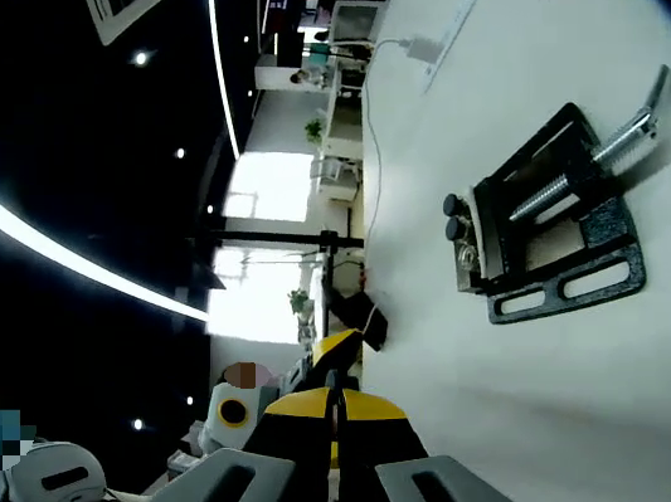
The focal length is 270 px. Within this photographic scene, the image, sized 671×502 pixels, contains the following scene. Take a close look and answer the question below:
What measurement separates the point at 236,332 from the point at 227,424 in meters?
4.33

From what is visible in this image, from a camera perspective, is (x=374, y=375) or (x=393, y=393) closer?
(x=393, y=393)

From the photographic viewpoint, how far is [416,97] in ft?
1.44

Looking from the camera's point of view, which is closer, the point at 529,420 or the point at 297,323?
the point at 529,420

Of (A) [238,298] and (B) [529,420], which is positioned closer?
(B) [529,420]

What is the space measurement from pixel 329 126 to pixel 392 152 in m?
3.00

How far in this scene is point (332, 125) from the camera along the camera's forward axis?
337.0cm

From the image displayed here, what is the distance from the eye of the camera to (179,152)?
287.3 centimetres

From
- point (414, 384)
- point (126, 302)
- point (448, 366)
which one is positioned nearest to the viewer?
point (448, 366)

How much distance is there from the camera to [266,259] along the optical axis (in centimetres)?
419.0

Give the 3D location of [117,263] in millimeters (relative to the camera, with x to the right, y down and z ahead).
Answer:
(-2376, 110, 2200)

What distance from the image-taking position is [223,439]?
17.3cm

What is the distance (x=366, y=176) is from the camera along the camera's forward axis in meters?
0.82

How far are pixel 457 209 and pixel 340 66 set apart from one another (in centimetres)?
366.6

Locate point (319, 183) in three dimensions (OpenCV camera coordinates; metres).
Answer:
(-0.264, -1.113, 4.265)

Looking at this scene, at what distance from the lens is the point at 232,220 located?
424.9 centimetres

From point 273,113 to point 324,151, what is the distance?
1.73 meters

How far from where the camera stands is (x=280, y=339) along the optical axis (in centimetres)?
411.9

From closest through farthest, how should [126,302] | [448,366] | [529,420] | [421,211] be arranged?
[529,420] → [448,366] → [421,211] → [126,302]

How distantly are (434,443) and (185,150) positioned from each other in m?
3.82

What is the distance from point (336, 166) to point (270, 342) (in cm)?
301.0

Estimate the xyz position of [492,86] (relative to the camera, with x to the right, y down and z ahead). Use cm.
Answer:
(17.2, -18.2, 21.4)

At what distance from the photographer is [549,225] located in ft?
0.44
